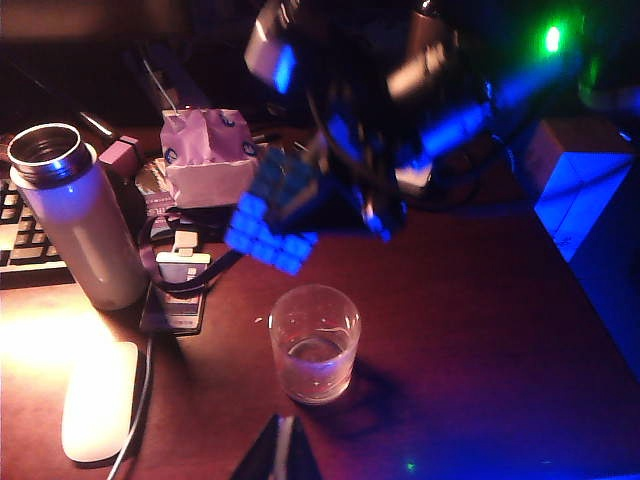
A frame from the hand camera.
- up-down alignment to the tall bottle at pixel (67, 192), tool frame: 0.065 metres down
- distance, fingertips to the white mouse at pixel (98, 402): 0.393 metres
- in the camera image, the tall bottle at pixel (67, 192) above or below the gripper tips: above
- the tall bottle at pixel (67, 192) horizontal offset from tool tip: 0.205 metres to the left
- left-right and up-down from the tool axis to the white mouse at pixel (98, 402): 0.202 metres to the left, then 0.251 metres down
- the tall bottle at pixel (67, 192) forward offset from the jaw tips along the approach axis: 0.276 metres
